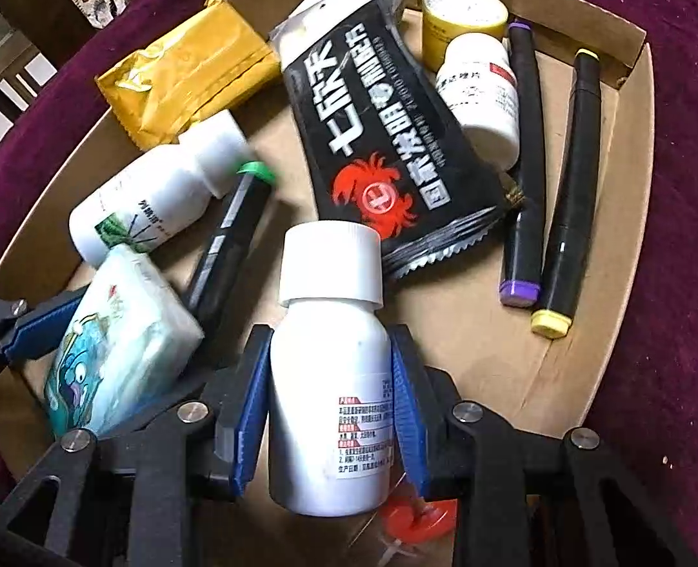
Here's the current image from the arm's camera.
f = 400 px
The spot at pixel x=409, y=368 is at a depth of 10.0 centimeters.
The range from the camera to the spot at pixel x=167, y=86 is 14.3 centimeters.
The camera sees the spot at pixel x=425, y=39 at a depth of 15.2 centimeters.
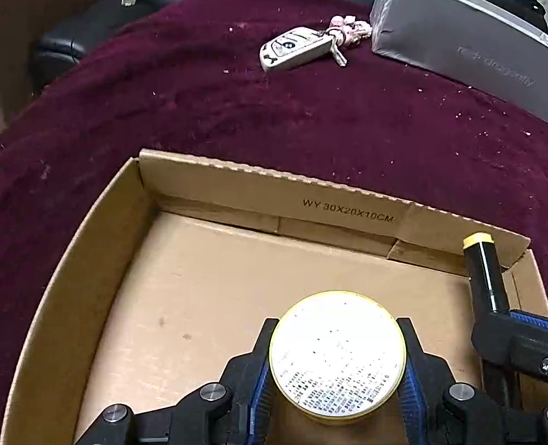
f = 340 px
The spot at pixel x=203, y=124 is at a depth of 21.3 centimeters.
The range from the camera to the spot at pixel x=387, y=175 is 20.3 centimeters.
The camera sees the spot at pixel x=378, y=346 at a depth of 8.4 centimeters.
